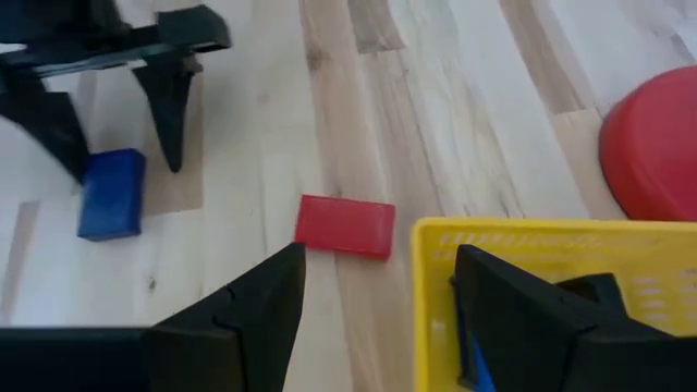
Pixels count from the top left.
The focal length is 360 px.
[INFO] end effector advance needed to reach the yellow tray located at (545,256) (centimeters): 8.6
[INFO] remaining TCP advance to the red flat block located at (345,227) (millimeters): 109
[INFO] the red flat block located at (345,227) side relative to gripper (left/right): left
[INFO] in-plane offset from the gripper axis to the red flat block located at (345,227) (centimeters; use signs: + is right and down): [-1.3, 4.0]
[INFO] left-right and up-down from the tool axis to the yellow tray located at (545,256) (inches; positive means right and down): [4.1, 1.9]
